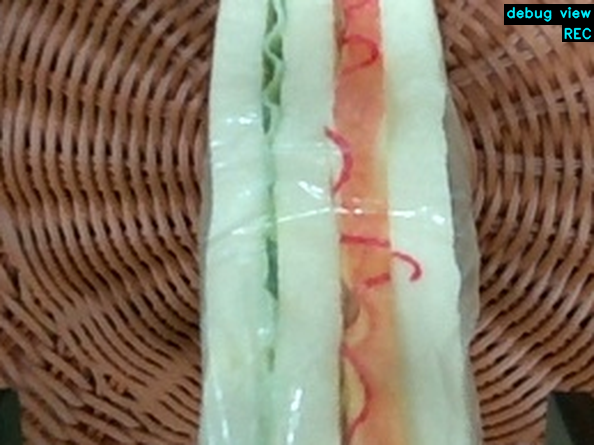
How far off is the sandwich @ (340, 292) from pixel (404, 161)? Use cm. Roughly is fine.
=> Approx. 3 centimetres.
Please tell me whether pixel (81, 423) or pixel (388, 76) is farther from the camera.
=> Pixel (81, 423).
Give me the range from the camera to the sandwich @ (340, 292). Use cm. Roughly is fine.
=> Approx. 16 centimetres.
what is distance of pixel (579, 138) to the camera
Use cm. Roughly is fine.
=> Approx. 24 centimetres.
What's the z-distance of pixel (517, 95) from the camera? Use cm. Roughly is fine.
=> Approx. 24 centimetres.
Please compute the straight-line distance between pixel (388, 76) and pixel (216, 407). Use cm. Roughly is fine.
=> Approx. 7 centimetres.
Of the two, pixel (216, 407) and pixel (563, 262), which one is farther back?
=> Pixel (563, 262).
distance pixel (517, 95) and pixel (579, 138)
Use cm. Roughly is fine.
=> Approx. 2 centimetres.
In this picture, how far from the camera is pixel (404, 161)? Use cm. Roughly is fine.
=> Approx. 17 centimetres.
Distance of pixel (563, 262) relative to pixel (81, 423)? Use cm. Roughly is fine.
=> Approx. 15 centimetres.
